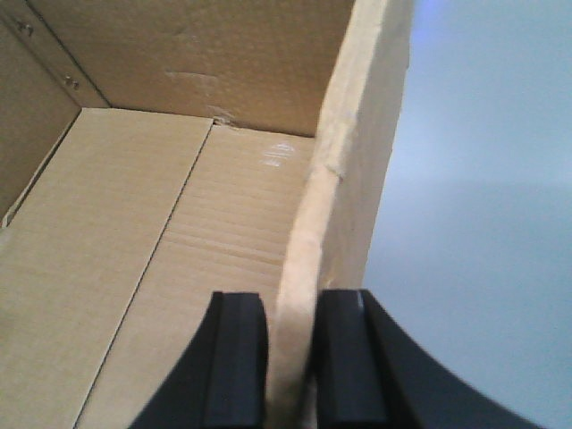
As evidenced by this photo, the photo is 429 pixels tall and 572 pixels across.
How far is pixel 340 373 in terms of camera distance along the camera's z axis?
7.9cm

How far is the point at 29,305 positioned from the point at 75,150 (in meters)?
0.13

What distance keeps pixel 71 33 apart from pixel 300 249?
315 millimetres

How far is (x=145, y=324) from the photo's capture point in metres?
0.30

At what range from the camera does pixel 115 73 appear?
1.203 ft

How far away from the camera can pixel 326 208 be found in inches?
3.79

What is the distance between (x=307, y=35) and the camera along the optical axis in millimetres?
257

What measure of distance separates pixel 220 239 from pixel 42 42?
8.31 inches

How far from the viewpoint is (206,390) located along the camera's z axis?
0.07 metres

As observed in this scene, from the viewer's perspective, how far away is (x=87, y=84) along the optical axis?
14.80 inches

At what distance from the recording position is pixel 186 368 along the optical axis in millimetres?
79

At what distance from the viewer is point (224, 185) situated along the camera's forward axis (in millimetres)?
340

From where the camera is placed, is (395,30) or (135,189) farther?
(135,189)

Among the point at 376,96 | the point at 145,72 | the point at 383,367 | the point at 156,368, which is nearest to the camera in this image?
the point at 383,367

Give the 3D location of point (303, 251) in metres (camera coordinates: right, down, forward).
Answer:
(0.004, 0.011, 0.092)

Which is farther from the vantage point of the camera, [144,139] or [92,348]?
[144,139]

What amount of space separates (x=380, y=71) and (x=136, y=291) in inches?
9.78

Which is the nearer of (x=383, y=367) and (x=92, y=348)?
(x=383, y=367)

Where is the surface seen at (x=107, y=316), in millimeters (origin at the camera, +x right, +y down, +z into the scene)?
(-121, 80, 304)

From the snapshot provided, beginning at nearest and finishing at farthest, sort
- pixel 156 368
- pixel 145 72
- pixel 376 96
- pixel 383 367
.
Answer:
pixel 383 367 < pixel 376 96 < pixel 156 368 < pixel 145 72

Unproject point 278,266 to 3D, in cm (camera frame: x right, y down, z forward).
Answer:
(-0.5, 4.6, 30.2)

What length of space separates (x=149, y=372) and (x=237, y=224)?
0.11m

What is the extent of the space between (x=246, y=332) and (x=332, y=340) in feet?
0.06
